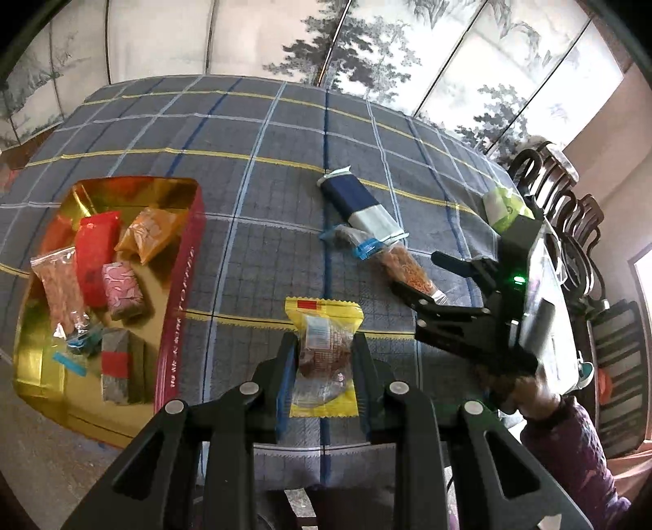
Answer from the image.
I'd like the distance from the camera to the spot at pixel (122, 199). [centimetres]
About 20.4 cm.

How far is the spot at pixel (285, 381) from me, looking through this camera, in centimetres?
Estimated at 8.1 cm.

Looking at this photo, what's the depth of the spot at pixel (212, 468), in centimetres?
Roughly 4.1 cm from the viewpoint.

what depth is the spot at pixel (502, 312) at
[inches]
Estimated at 6.0 in.

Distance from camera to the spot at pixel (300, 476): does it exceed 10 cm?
yes

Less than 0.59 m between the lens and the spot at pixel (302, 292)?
yes

